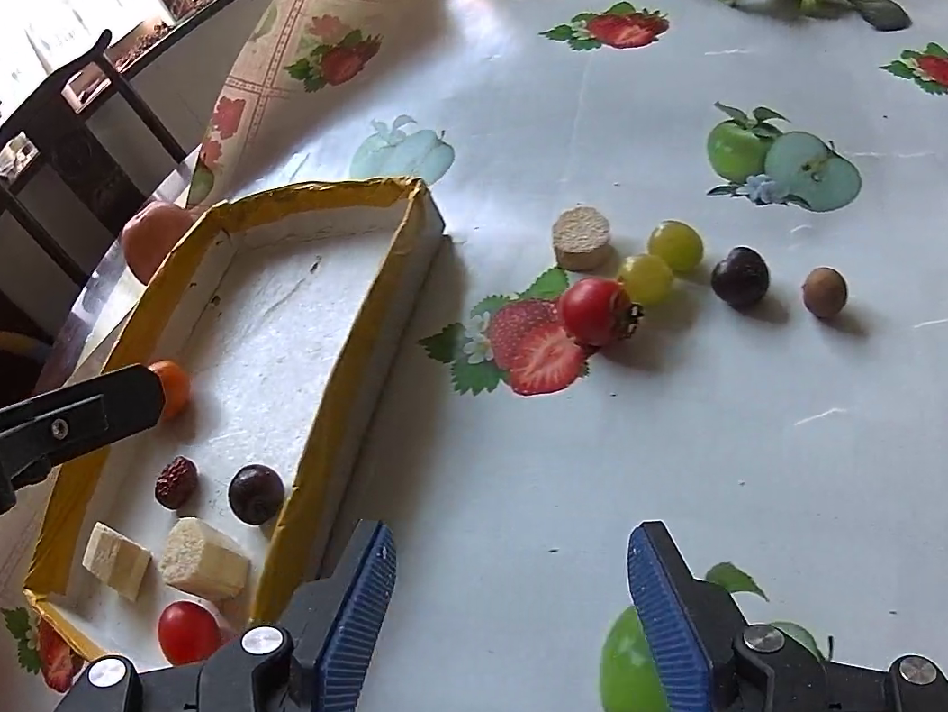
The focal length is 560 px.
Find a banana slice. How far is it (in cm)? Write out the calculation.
Position in the image: (582, 236)
Edges: (551, 244), (609, 235)
Size in pixels = √((609 - 551)² + (244 - 235)²) = 59 px
True size ≈ 2.9 cm
Depth = focal length · true size / size in pixels = 560 · 2.9 / 59 = 27.5 cm
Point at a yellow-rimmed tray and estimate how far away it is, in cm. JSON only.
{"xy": [350, 347], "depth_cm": 23.2}
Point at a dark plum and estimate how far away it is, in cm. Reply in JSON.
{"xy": [256, 493], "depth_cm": 22.8}
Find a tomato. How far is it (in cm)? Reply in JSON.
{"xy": [593, 311], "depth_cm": 22.9}
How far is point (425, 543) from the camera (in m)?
0.217
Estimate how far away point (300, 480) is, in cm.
20.4
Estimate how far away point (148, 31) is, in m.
0.940
